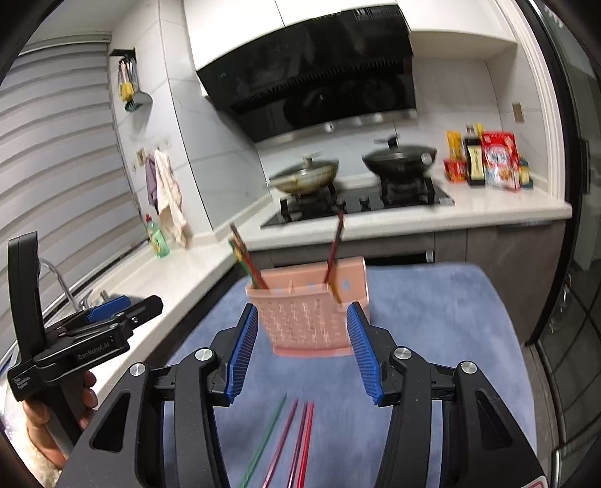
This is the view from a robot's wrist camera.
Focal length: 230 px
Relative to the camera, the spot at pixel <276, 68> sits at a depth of 71.9 cm.
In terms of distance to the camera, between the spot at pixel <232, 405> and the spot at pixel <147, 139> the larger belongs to the spot at pixel <147, 139>.
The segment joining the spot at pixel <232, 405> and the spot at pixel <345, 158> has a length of 118.9 cm.
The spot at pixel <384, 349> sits 8.3 cm from the camera.
